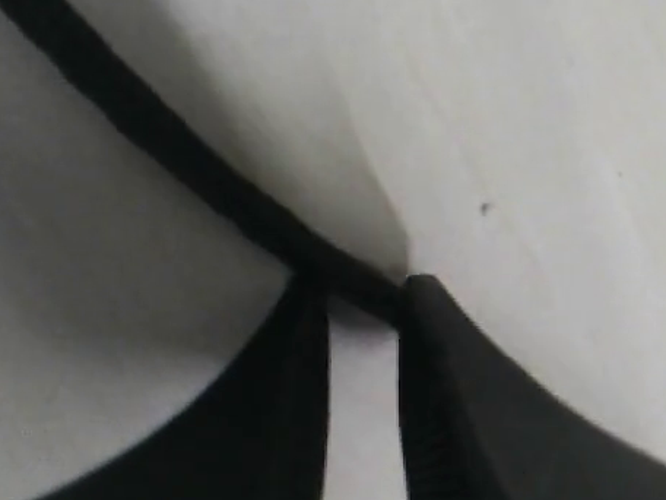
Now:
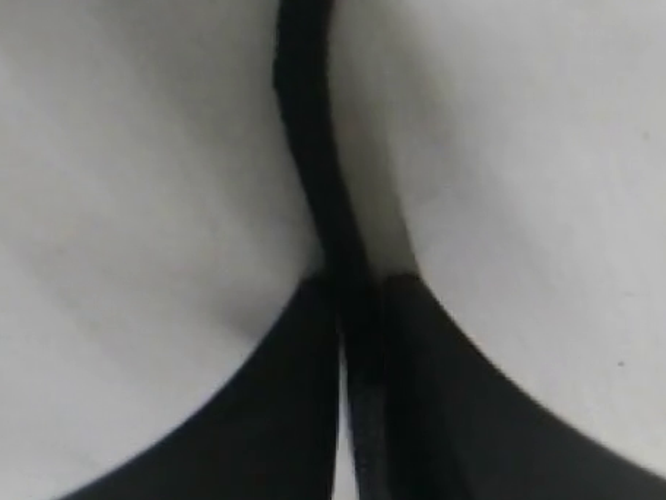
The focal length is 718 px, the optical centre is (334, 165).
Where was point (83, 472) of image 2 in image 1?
out of view
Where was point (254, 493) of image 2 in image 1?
on the gripper
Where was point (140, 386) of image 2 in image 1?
out of view
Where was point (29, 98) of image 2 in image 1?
out of view
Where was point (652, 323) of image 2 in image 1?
out of view
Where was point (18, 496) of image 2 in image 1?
out of view
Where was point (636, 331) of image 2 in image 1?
out of view
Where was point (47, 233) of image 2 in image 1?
out of view
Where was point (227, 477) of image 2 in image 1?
on the gripper
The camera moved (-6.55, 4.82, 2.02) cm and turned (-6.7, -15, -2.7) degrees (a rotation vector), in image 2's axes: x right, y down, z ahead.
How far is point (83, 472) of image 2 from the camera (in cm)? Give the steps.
Match in image 1: out of view, so can't triangulate
Depth: about 13.6 cm
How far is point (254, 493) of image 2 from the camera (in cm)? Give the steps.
Match in image 1: it moves with the camera, so can't triangulate
Depth: about 5.8 cm
